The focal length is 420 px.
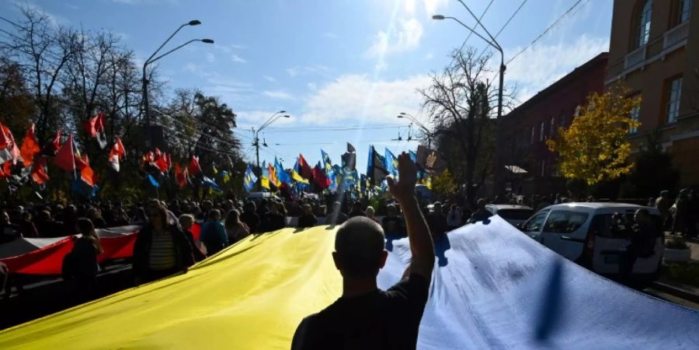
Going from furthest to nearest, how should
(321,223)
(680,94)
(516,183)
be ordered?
(516,183)
(680,94)
(321,223)

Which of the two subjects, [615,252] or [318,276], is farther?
[615,252]

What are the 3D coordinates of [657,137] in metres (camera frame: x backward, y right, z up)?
(-18.34, 13.38, 1.64)

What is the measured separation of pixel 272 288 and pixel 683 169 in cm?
2055

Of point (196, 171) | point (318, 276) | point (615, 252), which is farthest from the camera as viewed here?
point (196, 171)

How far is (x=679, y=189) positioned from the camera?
57.4 ft

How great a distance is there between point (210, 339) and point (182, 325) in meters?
0.33

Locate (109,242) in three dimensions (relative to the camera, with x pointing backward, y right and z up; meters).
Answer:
(-9.85, -5.59, -1.57)

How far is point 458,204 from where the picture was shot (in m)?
27.3

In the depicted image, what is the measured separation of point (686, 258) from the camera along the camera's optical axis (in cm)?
1031

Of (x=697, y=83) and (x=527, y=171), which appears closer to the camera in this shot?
(x=697, y=83)

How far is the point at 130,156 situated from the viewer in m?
32.2

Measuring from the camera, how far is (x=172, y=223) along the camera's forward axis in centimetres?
537

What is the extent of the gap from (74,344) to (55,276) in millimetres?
8180

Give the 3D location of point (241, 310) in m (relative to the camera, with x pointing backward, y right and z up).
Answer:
(-2.84, -0.73, -0.91)

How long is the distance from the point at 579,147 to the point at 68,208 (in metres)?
18.2

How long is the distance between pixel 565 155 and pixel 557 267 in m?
16.3

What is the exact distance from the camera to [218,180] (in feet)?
172

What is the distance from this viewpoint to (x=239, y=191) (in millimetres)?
55875

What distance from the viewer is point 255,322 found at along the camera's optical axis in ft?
8.41

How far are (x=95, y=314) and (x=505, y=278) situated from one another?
366 centimetres

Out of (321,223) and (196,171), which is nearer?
(321,223)

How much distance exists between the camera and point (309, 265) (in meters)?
4.61
